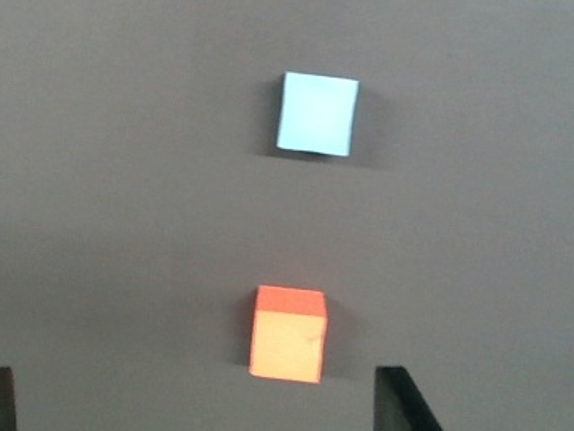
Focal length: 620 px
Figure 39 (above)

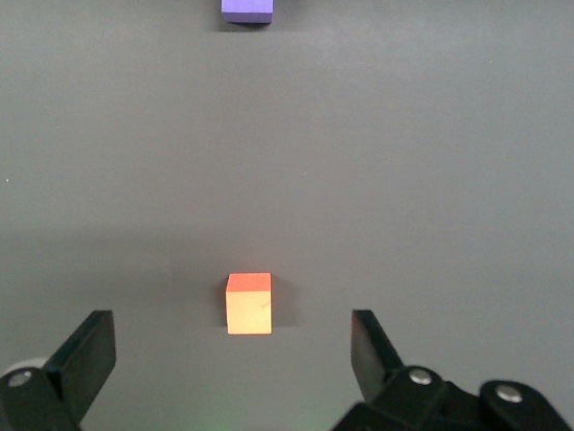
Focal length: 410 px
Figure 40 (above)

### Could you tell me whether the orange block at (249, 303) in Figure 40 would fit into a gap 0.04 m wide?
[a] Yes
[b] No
b

